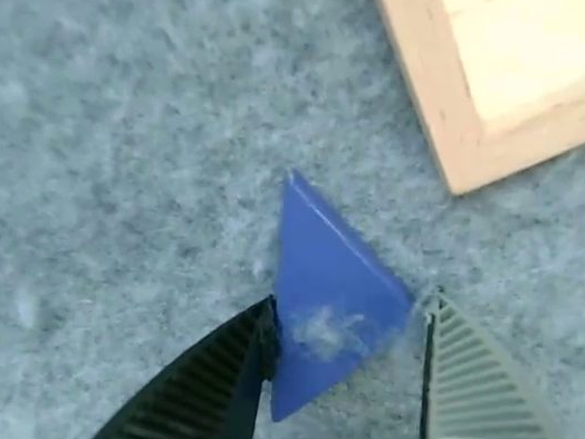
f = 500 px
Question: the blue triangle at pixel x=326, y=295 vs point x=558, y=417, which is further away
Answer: Point x=558, y=417.

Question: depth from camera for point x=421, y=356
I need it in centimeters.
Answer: About 12.8 centimeters.

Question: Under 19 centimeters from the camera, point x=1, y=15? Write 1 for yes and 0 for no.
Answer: 1

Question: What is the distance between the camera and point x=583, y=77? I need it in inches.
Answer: About 3.8 inches.

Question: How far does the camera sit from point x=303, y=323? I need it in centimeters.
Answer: About 11.4 centimeters.

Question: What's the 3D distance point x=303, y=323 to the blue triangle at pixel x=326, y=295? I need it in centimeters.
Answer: About 0.9 centimeters.

